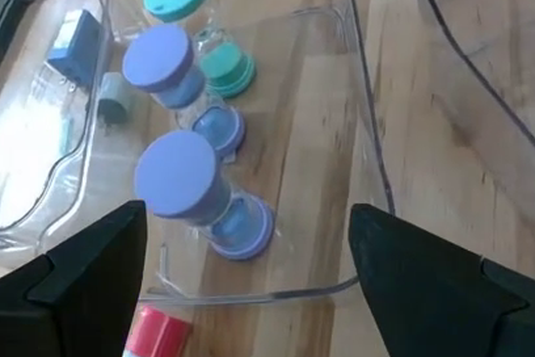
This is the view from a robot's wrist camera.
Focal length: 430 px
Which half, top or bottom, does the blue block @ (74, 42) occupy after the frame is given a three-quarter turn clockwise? bottom
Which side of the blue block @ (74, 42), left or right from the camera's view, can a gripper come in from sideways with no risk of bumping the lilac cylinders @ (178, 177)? left
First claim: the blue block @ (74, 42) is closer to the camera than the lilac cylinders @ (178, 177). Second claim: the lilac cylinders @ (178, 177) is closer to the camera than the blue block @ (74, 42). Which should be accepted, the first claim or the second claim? the second claim
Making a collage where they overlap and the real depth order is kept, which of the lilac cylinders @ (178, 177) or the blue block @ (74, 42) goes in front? the lilac cylinders
